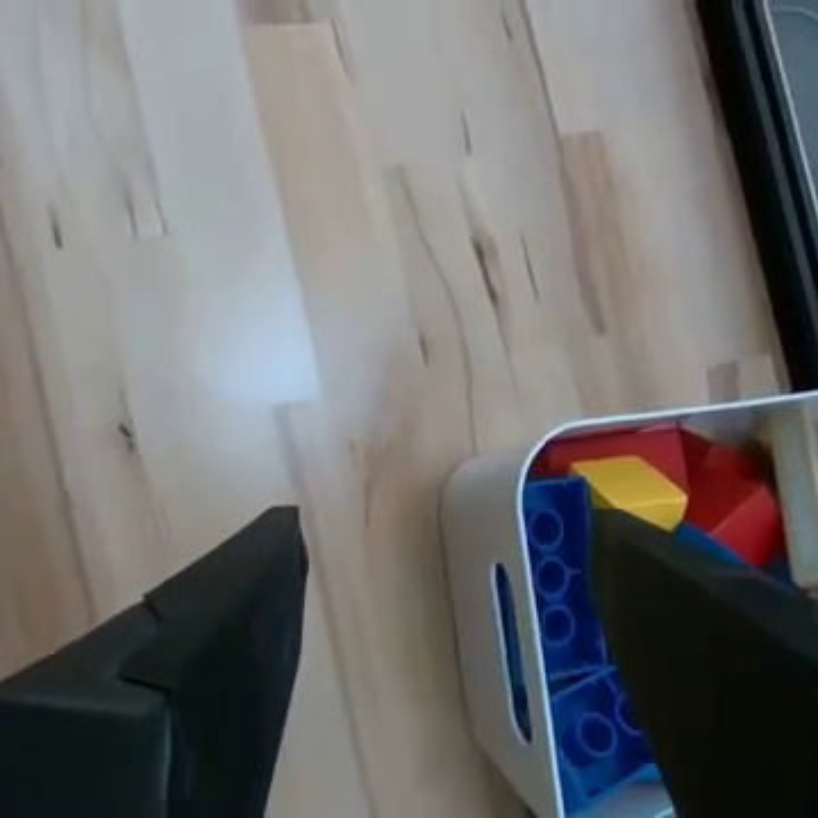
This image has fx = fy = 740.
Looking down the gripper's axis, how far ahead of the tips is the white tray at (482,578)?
approximately 11.7 centimetres

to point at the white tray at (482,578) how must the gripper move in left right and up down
2.0 centimetres to the right / 8.4 centimetres down

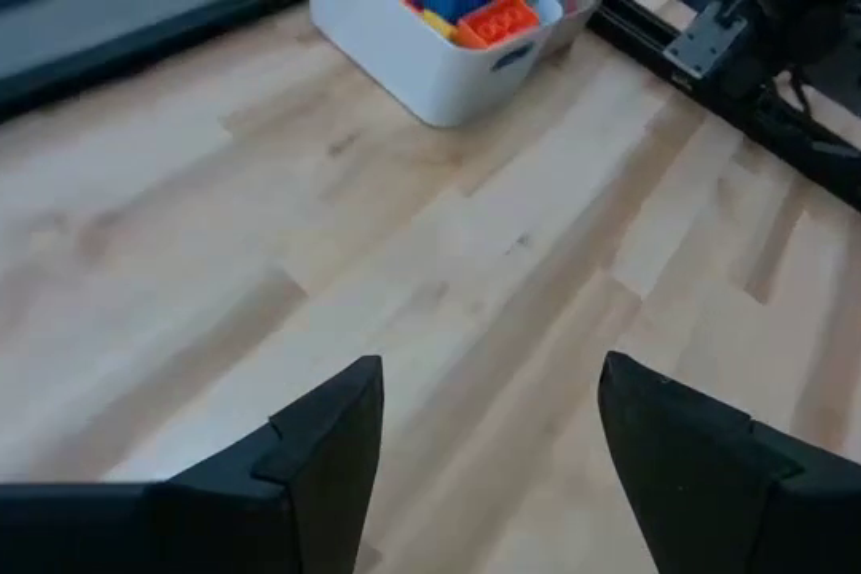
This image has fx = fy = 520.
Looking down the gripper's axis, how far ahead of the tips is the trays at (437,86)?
approximately 33.4 centimetres

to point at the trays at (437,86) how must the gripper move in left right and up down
1.4 centimetres to the left / 6.9 centimetres up

